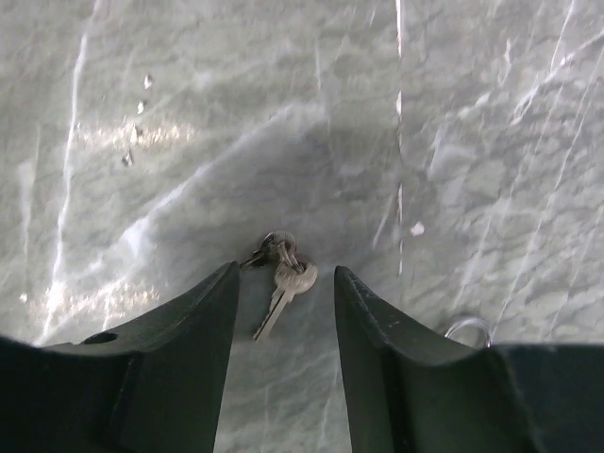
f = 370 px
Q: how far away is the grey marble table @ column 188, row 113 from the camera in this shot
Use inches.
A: 5.6 in
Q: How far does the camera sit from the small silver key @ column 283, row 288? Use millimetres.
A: 162 mm
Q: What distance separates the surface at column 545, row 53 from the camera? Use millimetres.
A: 169 mm
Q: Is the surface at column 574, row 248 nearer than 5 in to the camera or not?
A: no
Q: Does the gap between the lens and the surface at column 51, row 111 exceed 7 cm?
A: yes
